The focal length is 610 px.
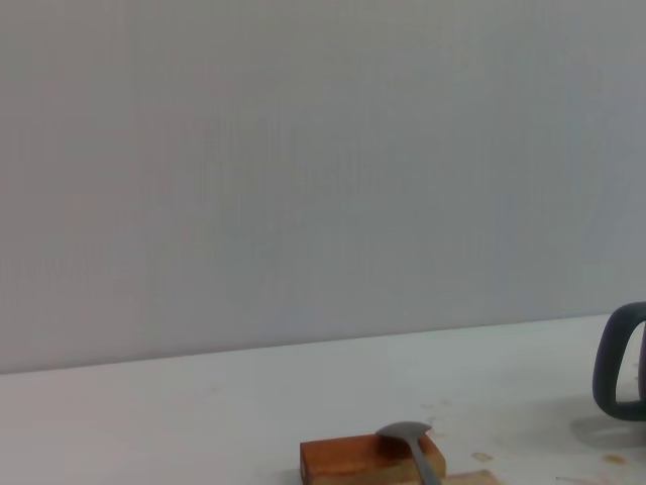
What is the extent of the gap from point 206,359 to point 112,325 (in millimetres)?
74

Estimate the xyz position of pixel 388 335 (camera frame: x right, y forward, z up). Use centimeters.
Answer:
(6.0, 51.0, -7.5)

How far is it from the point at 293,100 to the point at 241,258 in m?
0.12

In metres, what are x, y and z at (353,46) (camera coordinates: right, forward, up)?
(0.028, 0.458, 0.147)

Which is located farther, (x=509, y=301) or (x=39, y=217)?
(x=509, y=301)

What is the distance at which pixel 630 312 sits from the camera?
0.33m

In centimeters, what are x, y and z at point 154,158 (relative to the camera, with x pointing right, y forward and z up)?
(-11.6, 44.4, 6.3)

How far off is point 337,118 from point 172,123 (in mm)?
122

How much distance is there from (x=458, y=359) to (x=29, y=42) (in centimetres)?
36.9

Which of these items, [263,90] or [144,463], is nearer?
[144,463]

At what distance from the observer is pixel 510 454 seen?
1.075 ft

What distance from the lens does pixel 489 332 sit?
1.679 ft

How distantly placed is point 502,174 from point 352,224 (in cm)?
13.2

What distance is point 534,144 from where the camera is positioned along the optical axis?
51.0cm

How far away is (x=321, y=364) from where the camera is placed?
45.4cm

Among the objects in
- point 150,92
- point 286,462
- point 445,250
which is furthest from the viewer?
point 445,250

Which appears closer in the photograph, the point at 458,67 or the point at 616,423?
the point at 616,423

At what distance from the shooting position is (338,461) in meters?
0.28

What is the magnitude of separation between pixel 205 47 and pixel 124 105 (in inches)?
2.73

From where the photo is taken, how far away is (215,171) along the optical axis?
455 millimetres

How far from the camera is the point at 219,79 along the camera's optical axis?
17.38 inches

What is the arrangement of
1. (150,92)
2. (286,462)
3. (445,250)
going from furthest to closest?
(445,250), (150,92), (286,462)

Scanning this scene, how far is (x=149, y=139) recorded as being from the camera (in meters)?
0.44
